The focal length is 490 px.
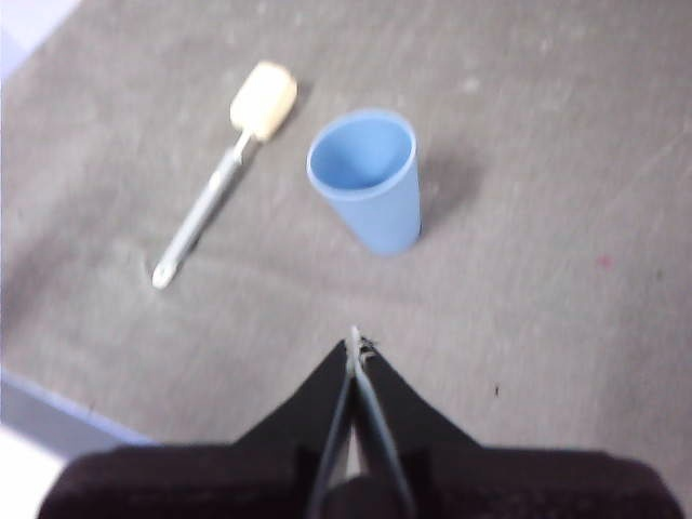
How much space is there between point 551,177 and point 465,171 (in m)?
0.075

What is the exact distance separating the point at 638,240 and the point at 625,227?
14 mm

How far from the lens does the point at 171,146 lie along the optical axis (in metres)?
0.589

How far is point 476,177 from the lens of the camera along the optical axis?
447mm

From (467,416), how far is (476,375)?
0.030 meters

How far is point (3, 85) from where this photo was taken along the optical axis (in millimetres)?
784

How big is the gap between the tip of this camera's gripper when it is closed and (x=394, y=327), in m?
0.267

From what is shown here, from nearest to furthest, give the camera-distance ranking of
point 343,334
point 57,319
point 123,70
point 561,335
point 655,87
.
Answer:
point 561,335, point 343,334, point 655,87, point 57,319, point 123,70

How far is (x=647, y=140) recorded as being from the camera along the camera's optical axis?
1.367 feet

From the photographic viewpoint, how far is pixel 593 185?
410 millimetres

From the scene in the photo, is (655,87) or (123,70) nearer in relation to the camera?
(655,87)

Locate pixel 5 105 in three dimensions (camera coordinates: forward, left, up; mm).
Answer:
(750, 537, 235)

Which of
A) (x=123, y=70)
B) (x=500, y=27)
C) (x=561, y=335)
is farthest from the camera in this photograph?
(x=123, y=70)

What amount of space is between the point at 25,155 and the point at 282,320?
0.492 m

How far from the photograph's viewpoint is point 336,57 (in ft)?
1.936

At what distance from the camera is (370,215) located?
1.181 feet

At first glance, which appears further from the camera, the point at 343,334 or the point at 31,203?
the point at 31,203

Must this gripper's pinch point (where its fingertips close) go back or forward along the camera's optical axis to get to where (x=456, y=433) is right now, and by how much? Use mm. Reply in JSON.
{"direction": "back", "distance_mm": 48}

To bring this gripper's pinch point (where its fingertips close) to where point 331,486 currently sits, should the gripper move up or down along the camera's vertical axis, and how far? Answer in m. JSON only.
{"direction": "down", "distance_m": 0.017}

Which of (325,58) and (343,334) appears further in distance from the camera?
(325,58)

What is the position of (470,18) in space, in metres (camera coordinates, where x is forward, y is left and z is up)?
(0.556, -0.132, 0.271)

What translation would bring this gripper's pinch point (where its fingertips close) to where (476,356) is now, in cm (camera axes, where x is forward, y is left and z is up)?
(23.3, -9.2, -4.8)

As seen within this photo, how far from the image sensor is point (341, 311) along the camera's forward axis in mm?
417

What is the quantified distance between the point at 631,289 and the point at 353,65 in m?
0.387

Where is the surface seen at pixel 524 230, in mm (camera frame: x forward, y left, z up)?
(407, -142, 23)

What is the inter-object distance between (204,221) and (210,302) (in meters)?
0.099

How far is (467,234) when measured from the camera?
42.1 cm
